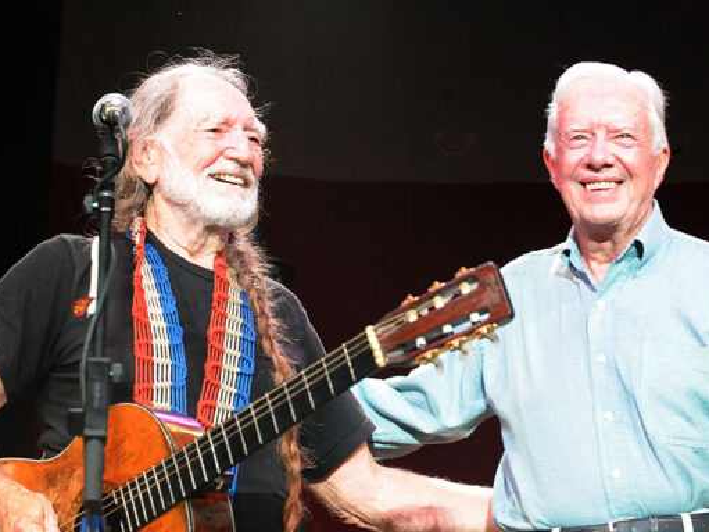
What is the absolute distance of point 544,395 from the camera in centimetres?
256

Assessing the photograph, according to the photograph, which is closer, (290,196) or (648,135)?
(648,135)

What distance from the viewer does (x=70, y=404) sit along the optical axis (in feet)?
8.63

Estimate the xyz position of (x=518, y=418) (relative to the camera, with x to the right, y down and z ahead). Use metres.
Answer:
(0.42, 0.39, 2.59)

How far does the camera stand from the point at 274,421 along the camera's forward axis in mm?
2324

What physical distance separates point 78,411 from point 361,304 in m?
2.87

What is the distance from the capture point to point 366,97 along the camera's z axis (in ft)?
16.5

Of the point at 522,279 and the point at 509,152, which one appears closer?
the point at 522,279

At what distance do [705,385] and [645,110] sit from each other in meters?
0.78

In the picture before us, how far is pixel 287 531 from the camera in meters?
2.74

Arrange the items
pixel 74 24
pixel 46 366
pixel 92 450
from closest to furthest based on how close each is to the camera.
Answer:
pixel 92 450
pixel 46 366
pixel 74 24

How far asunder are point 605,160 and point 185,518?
1387mm

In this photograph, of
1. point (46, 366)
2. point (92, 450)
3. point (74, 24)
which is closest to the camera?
point (92, 450)

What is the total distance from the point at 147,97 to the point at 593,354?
5.04ft

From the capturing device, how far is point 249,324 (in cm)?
286

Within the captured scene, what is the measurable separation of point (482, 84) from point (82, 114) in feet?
6.35

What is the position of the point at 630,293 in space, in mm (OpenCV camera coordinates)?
(711, 71, 2573)

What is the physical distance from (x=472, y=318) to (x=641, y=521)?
70cm

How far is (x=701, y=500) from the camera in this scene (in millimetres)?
2327

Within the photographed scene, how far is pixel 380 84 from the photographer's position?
500 cm

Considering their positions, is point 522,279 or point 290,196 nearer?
point 522,279

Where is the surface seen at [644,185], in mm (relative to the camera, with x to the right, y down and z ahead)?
(762, -212, 2627)

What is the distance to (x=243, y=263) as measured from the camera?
3012mm
